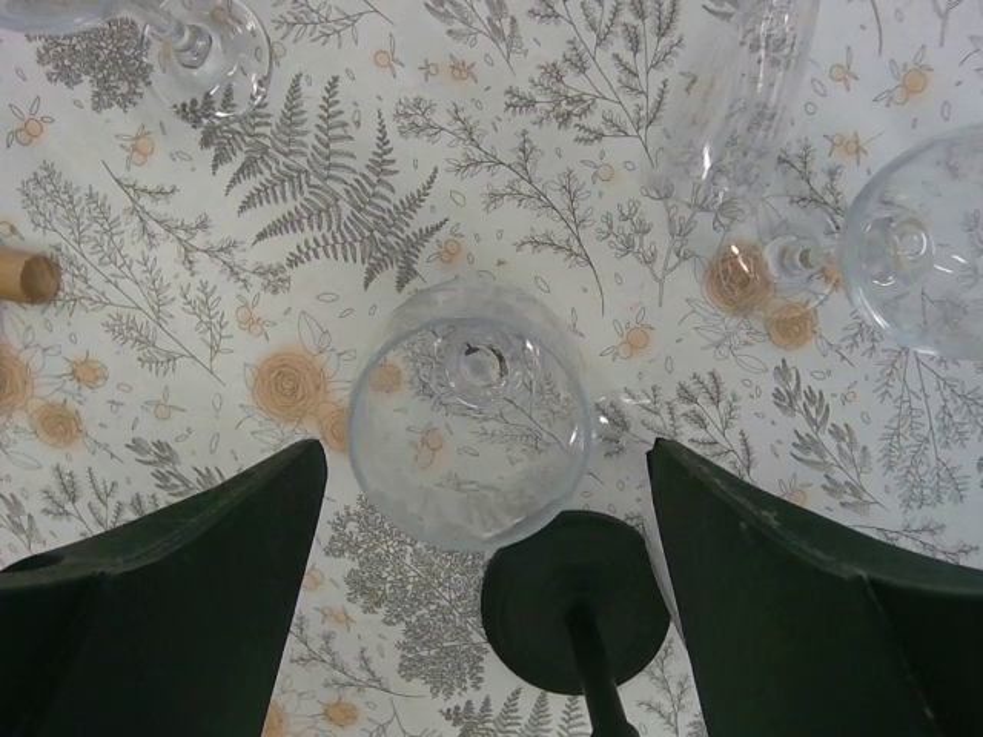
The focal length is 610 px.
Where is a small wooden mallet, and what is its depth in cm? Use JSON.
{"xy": [28, 275], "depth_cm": 31.9}
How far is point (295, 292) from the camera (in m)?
0.342
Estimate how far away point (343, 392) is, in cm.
35.2
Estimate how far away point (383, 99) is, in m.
0.326
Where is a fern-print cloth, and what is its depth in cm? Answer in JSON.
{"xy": [435, 142], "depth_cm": 32.9}
